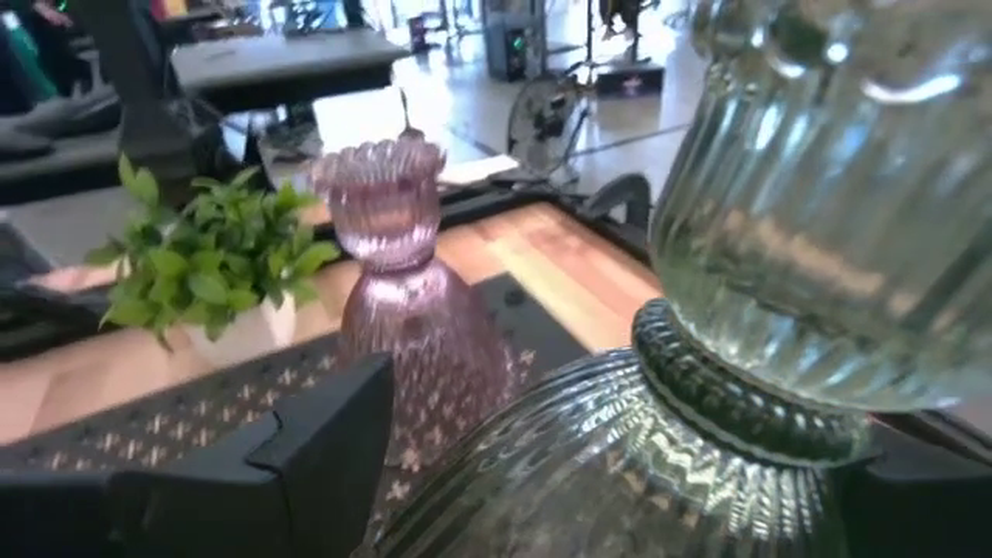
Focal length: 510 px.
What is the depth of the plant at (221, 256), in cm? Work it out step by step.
True span ≈ 14.7 cm
Edge pixels: (103, 246), (320, 265)
Span in the image = √((320 − 103)² + (265 − 246)²) = 218 px
Depth = focal length × true span / span in the image = 510 × 14.7 / 218 = 34.4 cm
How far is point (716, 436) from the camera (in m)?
0.066
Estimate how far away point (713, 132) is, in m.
0.062
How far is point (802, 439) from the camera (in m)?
0.063
